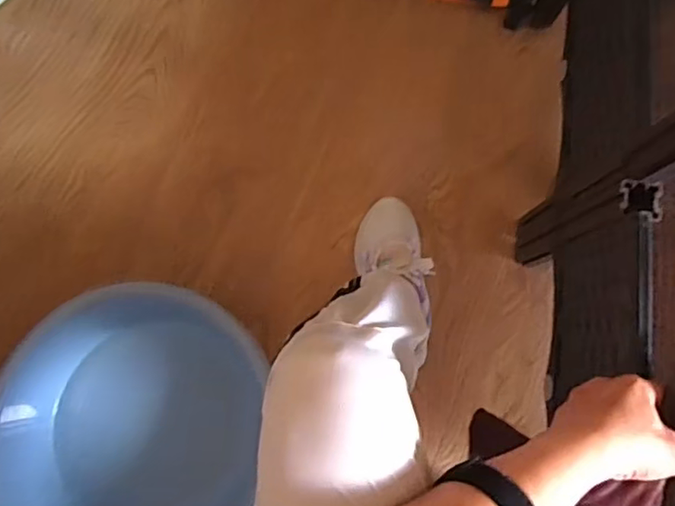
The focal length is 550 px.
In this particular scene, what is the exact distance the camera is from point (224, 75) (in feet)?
2.972

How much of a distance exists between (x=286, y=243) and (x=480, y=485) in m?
0.567

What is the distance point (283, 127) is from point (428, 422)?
502 mm

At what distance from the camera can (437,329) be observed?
2.792 ft

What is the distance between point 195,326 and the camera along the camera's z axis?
0.748 meters

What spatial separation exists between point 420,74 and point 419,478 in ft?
2.322

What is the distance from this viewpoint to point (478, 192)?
2.902 feet

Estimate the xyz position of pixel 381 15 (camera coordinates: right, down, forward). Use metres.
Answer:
(0.077, -0.416, 0.926)

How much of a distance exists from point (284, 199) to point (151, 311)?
27.3 cm

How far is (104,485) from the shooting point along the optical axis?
712 millimetres

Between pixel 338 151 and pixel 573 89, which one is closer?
pixel 573 89

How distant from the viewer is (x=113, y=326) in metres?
0.731

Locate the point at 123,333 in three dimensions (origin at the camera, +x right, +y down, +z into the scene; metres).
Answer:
(-0.281, 0.102, 0.740)

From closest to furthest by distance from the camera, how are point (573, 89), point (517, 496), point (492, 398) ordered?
point (517, 496) < point (573, 89) < point (492, 398)

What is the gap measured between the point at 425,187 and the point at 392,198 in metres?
0.072

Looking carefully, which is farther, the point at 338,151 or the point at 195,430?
the point at 338,151

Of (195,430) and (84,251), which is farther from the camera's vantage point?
(84,251)

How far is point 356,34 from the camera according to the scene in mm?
914

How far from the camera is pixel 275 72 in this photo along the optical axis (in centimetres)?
89.8

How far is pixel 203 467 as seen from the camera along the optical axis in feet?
2.396

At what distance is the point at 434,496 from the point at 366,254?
0.493 meters

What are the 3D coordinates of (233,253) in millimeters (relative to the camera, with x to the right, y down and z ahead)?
(-163, -4, 869)

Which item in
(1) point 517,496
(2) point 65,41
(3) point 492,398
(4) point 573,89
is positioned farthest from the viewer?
(2) point 65,41
